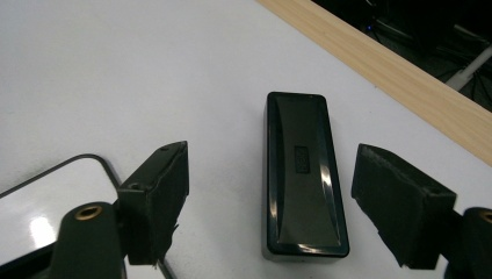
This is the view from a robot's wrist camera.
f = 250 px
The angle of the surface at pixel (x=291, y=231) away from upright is 88 degrees.
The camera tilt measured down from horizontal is 58 degrees.
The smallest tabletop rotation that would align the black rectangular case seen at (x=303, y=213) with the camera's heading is 2 degrees.
